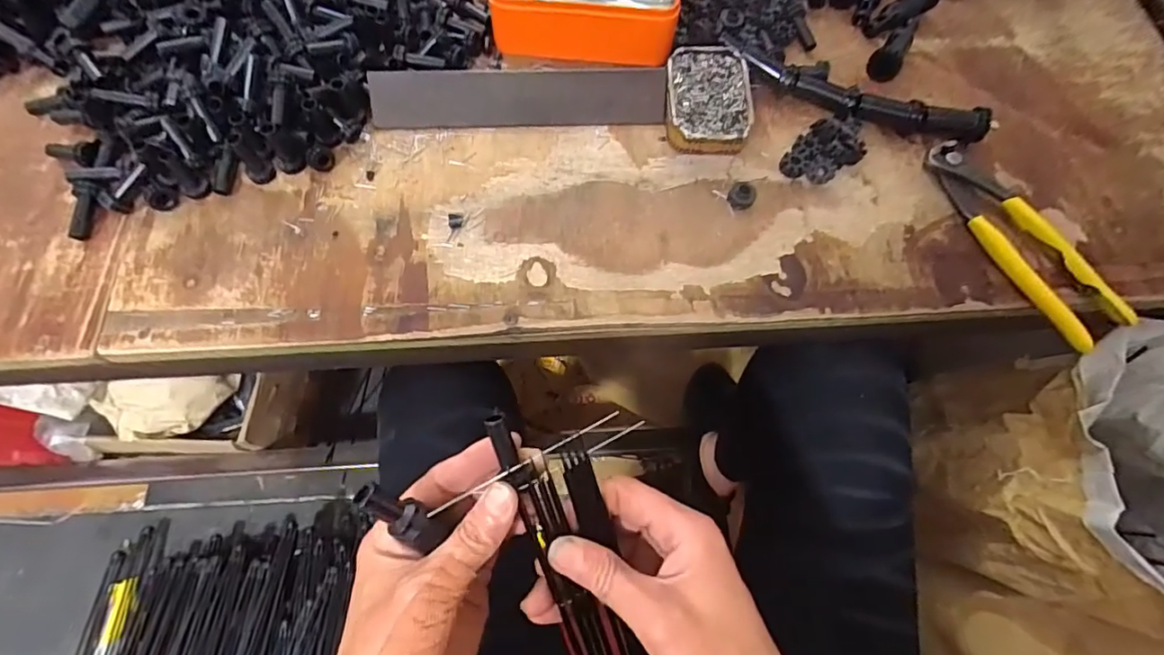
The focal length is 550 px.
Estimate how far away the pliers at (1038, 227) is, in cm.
38.0
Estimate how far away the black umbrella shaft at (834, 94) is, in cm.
41.1
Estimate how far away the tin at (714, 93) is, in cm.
41.4
